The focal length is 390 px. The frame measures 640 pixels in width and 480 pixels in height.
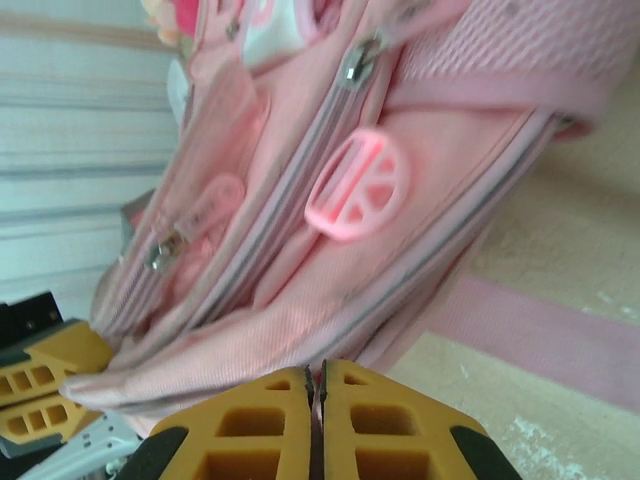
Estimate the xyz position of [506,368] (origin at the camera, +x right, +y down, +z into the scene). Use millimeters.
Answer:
(105, 73, 217)

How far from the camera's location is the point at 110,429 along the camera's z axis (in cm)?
53.6

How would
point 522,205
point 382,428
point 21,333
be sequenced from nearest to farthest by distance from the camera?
point 382,428 → point 522,205 → point 21,333

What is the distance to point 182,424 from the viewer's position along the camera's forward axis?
0.063 metres

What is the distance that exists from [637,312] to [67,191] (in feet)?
2.544

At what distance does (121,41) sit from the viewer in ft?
2.186

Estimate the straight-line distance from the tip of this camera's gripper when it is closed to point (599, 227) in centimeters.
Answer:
14.7

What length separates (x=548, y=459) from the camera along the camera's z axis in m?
0.203

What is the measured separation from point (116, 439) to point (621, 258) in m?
0.597

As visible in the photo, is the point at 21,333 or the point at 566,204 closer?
the point at 566,204

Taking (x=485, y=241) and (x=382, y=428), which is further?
(x=485, y=241)

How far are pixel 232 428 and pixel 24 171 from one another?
0.751 meters

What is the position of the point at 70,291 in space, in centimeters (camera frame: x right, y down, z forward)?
(-45.4, 9.9, 71.8)

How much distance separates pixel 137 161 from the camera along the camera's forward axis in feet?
2.377

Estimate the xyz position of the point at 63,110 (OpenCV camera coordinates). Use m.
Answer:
(-0.422, -0.211, 0.649)

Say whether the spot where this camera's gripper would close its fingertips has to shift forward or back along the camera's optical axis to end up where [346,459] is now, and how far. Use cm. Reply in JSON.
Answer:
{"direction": "back", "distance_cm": 3.9}

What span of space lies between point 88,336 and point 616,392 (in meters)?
0.263

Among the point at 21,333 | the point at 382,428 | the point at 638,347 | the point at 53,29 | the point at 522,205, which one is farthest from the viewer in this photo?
the point at 53,29

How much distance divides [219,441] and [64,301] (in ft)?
2.626

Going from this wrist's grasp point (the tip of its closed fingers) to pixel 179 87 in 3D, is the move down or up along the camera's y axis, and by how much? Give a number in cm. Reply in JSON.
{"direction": "up", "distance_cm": 24.5}

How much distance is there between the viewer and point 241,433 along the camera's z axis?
7.2cm

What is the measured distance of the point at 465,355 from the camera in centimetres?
24.0

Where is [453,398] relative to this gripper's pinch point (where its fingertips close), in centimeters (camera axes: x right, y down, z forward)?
(8.7, 7.0, 16.0)

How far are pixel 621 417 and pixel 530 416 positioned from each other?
0.045 m

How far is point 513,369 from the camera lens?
213 mm

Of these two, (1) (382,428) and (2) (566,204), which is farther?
(2) (566,204)

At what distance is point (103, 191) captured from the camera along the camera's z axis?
0.708 m
